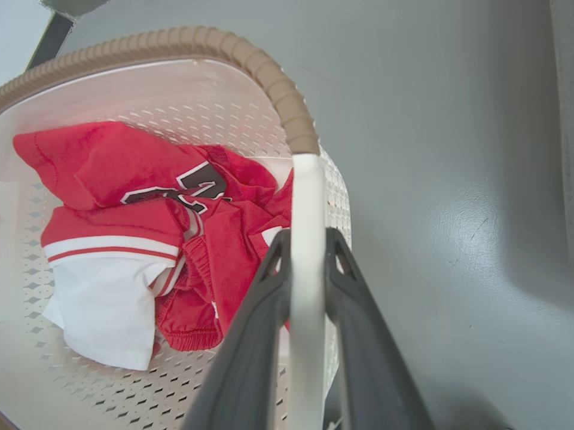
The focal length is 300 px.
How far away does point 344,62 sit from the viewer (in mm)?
414

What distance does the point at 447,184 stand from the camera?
34.8 cm

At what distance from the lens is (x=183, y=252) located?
22.7 cm

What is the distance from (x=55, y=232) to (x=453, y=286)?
0.41 meters

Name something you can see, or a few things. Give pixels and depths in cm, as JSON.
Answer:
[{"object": "sofa-side handle", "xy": [307, 191], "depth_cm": 10.3}, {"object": "crumpled red-and-white jersey", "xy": [117, 172], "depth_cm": 20.9}]

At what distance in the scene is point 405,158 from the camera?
37.0 cm

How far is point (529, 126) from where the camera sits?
0.31 meters

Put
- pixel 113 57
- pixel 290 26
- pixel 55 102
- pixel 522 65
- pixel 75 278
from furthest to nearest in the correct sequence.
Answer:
pixel 290 26, pixel 522 65, pixel 75 278, pixel 55 102, pixel 113 57

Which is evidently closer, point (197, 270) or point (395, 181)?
point (197, 270)

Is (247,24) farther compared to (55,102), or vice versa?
(247,24)

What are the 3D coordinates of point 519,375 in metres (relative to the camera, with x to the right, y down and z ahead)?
(0.267, 0.185, 0.318)

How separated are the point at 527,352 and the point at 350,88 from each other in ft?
1.29

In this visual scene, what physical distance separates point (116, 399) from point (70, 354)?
61 mm

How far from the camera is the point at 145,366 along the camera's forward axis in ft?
0.81

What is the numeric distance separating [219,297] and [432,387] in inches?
12.50

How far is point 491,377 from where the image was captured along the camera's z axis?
32.9 cm

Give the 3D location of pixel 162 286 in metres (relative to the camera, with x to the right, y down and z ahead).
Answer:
(-0.098, 0.057, 0.234)

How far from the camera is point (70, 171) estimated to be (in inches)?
8.36
